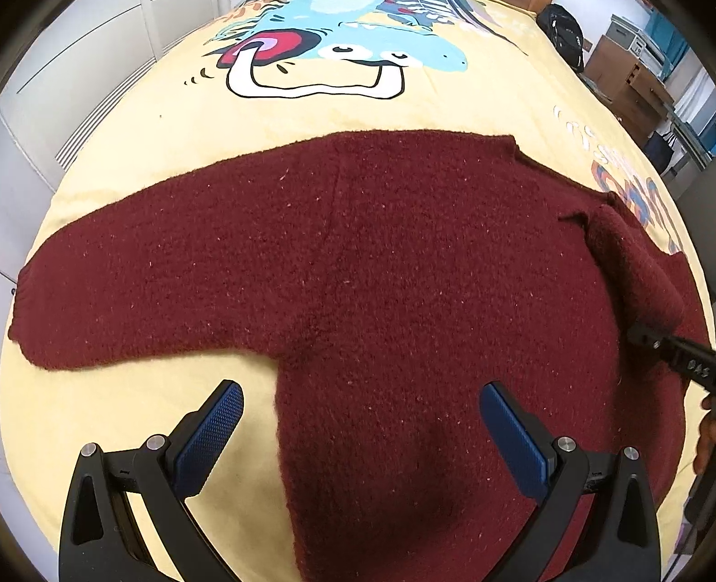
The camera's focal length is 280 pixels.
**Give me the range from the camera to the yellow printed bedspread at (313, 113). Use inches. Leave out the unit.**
9.8

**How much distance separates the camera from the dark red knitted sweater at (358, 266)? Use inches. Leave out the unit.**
6.8

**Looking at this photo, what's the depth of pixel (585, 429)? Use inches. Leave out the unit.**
5.7

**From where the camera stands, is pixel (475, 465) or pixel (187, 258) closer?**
pixel (475, 465)

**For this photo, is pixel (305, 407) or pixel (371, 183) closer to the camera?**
pixel (305, 407)

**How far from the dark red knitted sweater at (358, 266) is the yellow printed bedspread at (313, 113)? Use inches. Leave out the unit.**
7.6

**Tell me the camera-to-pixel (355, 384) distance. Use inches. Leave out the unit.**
5.9

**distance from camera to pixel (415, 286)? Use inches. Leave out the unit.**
6.8

